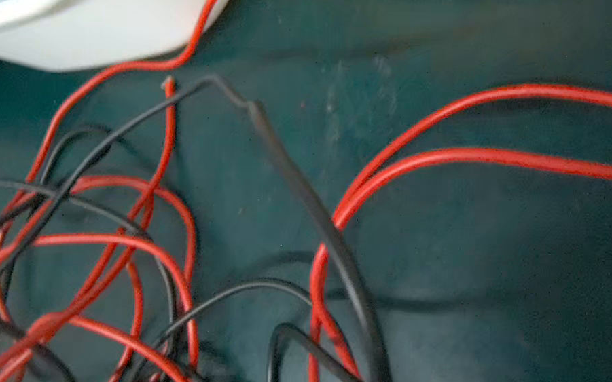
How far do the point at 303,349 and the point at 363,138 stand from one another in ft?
0.240

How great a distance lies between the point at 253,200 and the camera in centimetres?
18.7

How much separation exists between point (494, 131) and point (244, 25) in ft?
0.387

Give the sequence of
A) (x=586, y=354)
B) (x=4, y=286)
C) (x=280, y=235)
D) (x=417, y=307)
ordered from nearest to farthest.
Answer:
(x=586, y=354) < (x=417, y=307) < (x=280, y=235) < (x=4, y=286)

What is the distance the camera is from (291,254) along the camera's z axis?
6.86 inches

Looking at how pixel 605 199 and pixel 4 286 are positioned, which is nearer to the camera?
pixel 605 199

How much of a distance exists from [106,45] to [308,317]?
13.3 centimetres

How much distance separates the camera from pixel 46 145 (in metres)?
0.262

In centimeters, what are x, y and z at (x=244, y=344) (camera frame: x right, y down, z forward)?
(-2.0, 5.3, 18.1)

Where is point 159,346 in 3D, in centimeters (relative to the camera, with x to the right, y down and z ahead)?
(-5.2, 5.4, 19.0)

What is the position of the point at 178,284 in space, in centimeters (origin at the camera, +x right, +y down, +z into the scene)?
(-4.5, 3.2, 18.5)

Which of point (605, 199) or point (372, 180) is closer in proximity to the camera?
point (605, 199)

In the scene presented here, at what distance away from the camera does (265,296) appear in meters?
0.179

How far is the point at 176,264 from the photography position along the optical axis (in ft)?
0.611

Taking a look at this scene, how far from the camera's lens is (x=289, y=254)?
0.573ft

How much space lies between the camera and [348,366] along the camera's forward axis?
0.482ft

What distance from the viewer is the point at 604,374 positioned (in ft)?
0.373

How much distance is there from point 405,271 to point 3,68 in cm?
27.5

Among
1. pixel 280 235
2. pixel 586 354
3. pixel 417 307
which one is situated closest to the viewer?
pixel 586 354

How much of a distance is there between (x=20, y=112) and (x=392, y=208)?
0.233 m

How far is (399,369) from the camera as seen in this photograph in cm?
14.6

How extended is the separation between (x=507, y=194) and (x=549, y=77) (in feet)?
0.120

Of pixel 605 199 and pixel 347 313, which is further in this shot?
pixel 347 313
